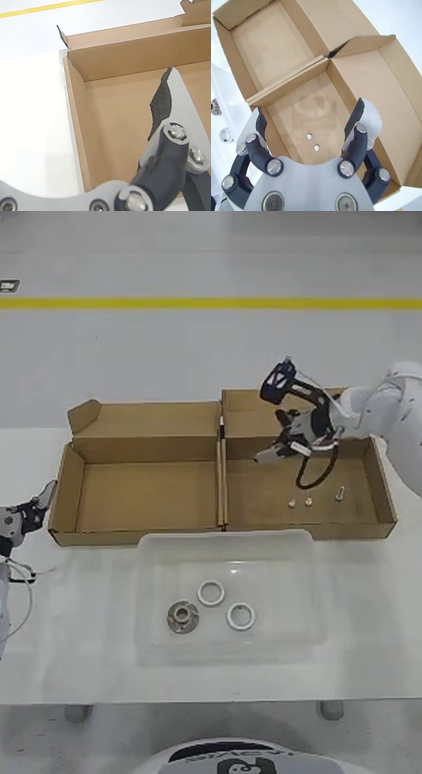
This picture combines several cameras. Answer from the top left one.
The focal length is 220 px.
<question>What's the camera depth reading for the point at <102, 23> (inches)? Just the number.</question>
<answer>67.1</answer>
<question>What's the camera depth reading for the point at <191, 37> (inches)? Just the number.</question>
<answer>15.7</answer>
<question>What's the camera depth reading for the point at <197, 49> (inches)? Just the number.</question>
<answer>16.4</answer>
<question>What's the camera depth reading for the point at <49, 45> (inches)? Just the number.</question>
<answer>61.2</answer>
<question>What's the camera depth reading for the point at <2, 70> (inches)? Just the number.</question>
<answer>16.8</answer>
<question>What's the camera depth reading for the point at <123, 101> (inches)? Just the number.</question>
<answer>14.9</answer>
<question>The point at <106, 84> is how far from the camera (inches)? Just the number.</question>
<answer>15.8</answer>
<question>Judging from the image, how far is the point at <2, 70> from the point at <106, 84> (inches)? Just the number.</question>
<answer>8.7</answer>
